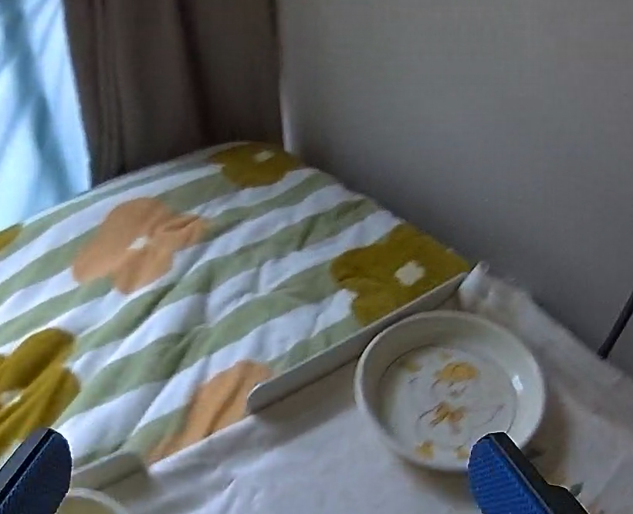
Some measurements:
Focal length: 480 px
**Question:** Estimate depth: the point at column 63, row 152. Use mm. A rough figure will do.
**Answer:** about 1194 mm

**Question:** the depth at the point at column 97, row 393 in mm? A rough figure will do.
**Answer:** about 591 mm

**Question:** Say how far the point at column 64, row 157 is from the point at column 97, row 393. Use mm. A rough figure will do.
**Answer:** about 884 mm

